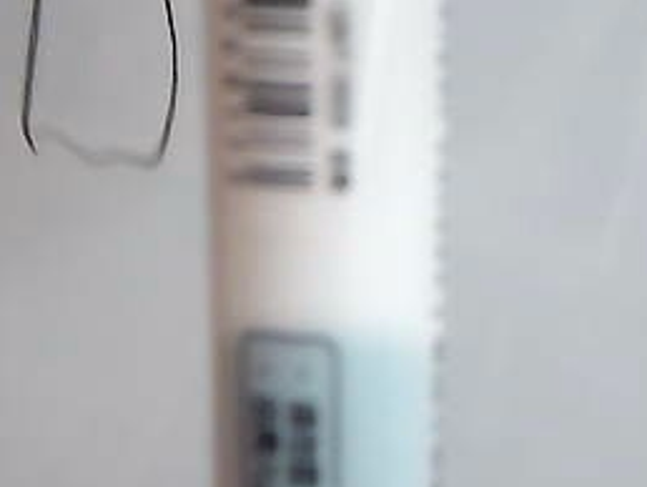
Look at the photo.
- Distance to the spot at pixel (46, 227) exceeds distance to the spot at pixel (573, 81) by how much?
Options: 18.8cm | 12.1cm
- 12.1cm
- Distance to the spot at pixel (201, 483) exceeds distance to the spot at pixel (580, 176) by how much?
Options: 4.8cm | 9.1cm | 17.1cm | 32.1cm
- 17.1cm
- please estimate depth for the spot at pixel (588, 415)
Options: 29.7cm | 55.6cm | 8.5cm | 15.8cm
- 55.6cm
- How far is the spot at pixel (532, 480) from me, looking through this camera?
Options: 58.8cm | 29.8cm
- 58.8cm
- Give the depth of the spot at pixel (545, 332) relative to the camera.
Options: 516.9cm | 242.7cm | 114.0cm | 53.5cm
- 53.5cm
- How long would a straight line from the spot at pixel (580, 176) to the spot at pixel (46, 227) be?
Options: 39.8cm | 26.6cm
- 26.6cm
